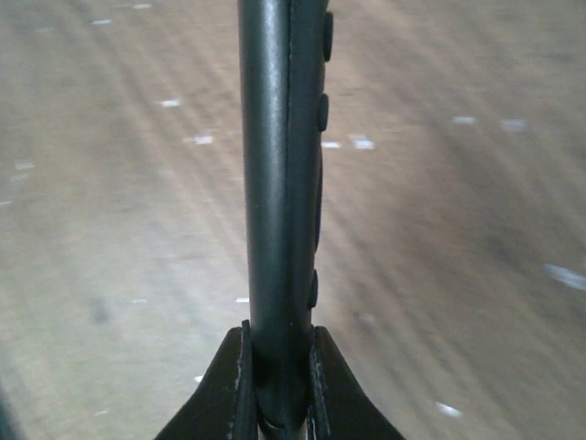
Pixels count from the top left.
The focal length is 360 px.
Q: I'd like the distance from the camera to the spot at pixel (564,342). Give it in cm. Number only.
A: 16.5
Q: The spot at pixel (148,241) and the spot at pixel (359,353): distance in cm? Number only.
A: 13.5
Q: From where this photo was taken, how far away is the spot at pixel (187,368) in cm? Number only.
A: 20.1
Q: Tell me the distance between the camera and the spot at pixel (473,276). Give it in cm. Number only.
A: 17.5
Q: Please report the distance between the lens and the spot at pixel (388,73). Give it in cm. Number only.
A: 19.1
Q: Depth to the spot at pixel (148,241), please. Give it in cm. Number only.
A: 21.1
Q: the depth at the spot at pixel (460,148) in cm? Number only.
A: 18.1
